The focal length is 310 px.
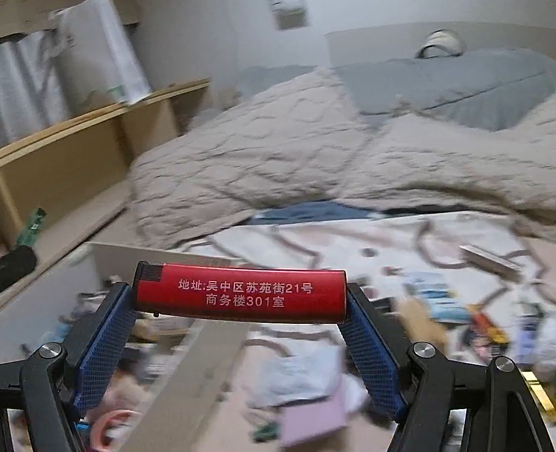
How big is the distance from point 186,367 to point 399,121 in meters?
0.766

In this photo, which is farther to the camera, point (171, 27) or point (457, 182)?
point (171, 27)

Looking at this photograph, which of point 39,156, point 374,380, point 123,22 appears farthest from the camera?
point 123,22

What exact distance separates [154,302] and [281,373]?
24.0 centimetres

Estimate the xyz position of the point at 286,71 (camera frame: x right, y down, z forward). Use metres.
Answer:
(0.037, -0.484, 0.901)

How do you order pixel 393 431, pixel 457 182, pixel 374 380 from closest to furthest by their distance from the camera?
pixel 374 380, pixel 393 431, pixel 457 182

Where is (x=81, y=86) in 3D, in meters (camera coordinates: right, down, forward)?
(-0.616, -0.445, 0.775)

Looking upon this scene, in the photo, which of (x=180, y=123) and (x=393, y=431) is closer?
(x=393, y=431)

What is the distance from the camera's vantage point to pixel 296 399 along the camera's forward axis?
26.1cm

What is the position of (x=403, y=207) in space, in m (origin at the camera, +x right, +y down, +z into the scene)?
(0.227, -0.030, 0.530)

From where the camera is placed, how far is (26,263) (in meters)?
0.138

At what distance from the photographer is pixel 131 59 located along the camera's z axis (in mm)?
763

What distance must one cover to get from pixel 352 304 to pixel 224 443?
245 mm

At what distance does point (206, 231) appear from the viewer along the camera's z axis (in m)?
0.612

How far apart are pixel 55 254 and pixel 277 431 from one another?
2.091 feet

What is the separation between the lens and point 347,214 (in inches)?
22.43

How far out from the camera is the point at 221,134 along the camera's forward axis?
0.755m

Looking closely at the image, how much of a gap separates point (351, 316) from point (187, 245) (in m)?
0.525

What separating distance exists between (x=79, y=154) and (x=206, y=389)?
3.168 ft

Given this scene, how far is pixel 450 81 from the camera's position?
72.7 centimetres

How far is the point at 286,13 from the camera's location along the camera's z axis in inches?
38.57

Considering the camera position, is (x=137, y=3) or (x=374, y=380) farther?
(x=137, y=3)

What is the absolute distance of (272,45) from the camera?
111.3 cm
